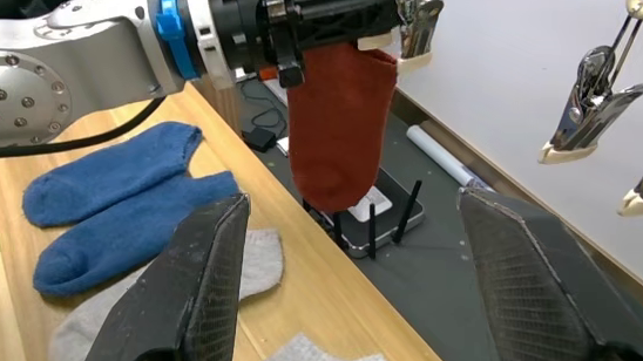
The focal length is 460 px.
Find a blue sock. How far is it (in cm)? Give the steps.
Position in the image: (116, 172)
Edges: (25, 212), (201, 137)
Span in pixels = sqrt((201 - 25)^2 + (212 - 137)^2) = 191 px
True span: about 20.0 cm
Distance = focal length * true span / span in pixels = 460 * 20.0 / 191 = 48.2 cm
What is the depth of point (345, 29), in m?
0.262
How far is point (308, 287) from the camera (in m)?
0.414
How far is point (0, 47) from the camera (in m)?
0.225
